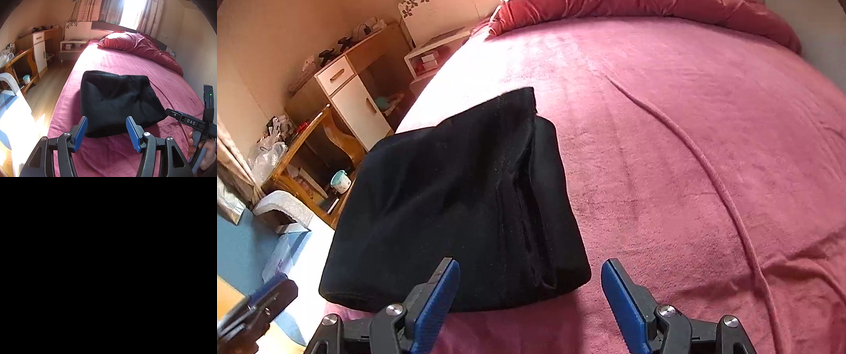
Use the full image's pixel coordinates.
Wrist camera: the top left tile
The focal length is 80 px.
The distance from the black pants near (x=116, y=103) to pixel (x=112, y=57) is 58.3 centimetres.
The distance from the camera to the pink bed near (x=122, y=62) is 63.9 centimetres.
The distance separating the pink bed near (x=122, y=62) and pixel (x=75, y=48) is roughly 128.6 centimetres.
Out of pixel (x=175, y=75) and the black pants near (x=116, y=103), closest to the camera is the black pants near (x=116, y=103).
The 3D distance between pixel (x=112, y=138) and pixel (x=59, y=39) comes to 209.5 centimetres.
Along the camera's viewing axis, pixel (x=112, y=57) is 68.8 centimetres out.
